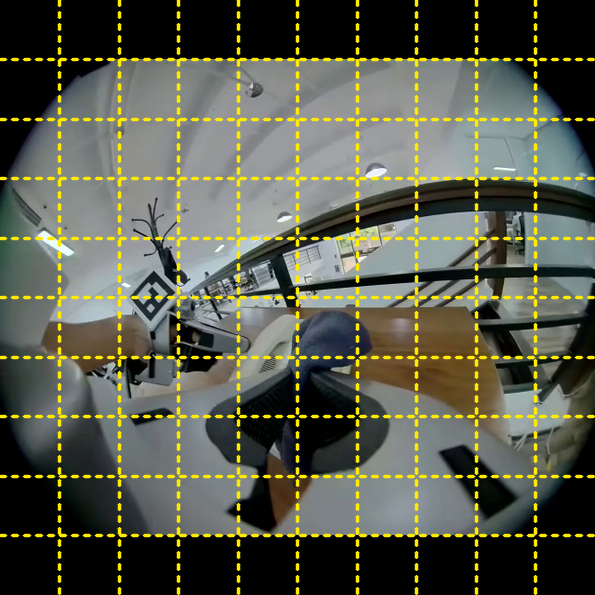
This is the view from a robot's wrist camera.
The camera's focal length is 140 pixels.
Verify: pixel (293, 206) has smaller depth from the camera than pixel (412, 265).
no
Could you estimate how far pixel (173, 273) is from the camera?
Approximately 0.805 m.
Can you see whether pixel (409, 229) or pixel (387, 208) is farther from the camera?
I'd go with pixel (409, 229).
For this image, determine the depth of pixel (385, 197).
Maybe 0.267 m.
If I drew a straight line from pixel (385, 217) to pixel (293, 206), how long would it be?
Roughly 6.996 m in a straight line.
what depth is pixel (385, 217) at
The depth is 0.299 m.
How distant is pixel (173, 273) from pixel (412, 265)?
About 2.359 m, straight-line.
